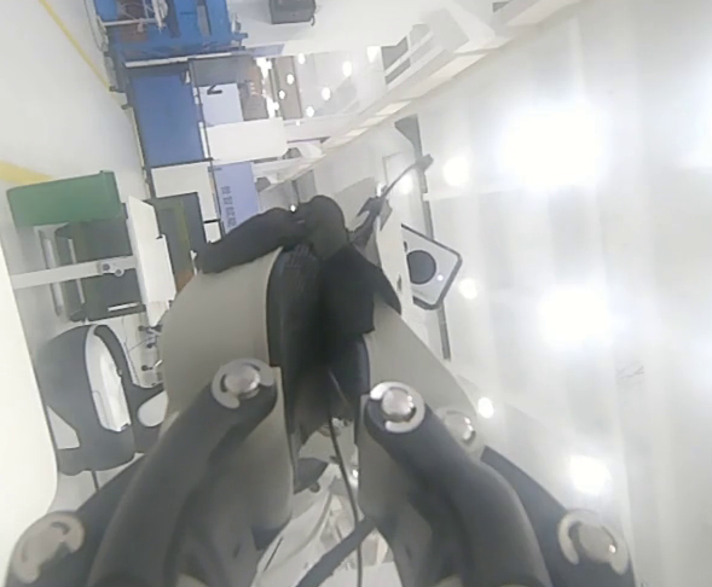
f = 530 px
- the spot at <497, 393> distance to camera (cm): 648.3
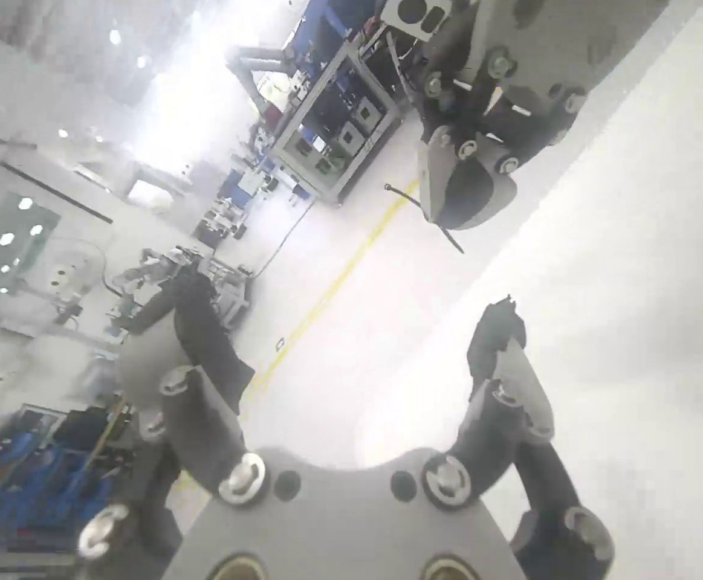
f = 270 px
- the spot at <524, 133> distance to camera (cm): 14.1
